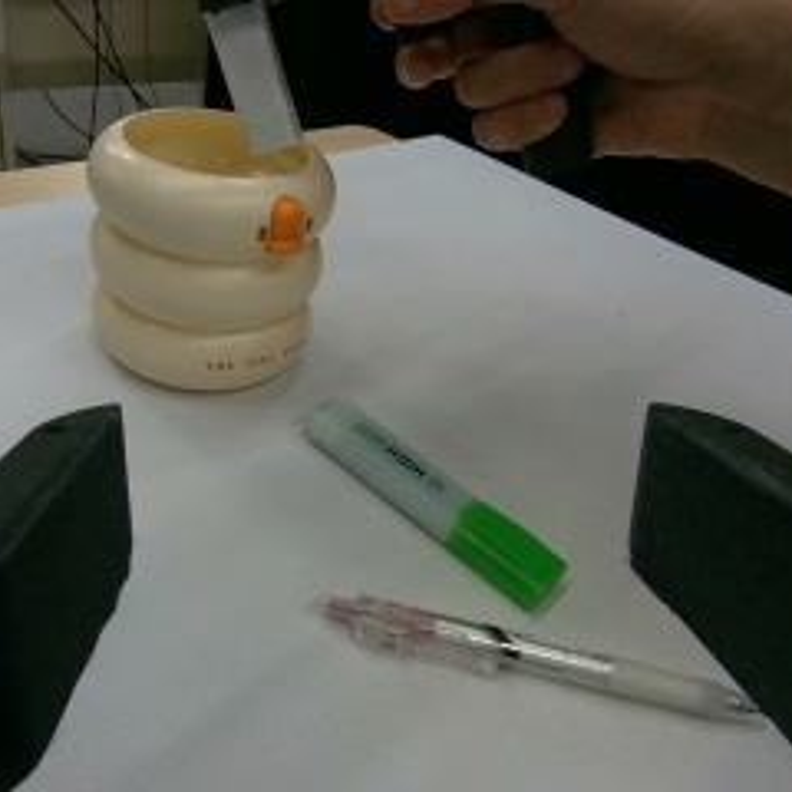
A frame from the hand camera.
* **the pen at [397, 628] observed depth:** 23.7 centimetres
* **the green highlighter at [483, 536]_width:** 2.1 centimetres
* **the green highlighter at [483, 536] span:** 11.8 centimetres
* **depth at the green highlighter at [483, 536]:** 26.5 centimetres
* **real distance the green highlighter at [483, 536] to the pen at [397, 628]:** 5.1 centimetres
